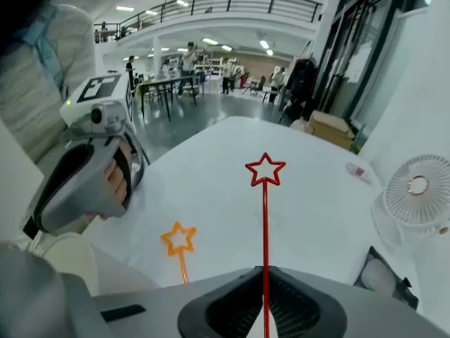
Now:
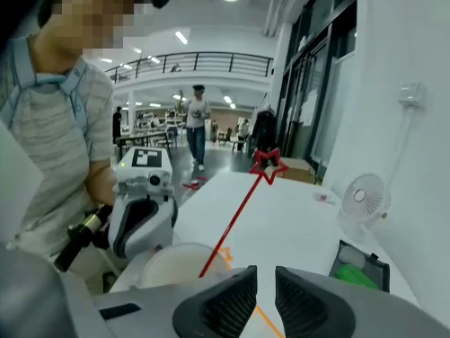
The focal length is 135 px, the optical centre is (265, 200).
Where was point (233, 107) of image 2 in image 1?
[270, 54]
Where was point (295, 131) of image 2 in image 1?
[338, 87]
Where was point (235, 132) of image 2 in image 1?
[269, 81]
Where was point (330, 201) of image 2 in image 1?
[366, 179]
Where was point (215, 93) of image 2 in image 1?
[250, 36]
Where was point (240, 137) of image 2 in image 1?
[273, 88]
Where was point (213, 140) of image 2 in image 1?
[243, 89]
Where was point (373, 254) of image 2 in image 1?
[405, 280]
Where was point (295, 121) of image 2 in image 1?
[340, 76]
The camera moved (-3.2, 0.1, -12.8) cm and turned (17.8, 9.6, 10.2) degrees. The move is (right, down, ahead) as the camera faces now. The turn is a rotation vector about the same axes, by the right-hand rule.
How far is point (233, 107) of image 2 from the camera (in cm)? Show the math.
Match in image 1: (270, 54)
Lens distortion: too large to triangulate
Depth by eye ≈ 427.2 cm
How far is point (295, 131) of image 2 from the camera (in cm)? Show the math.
Match in image 1: (338, 87)
Lens distortion: too large to triangulate
Depth by eye ≈ 210.8 cm
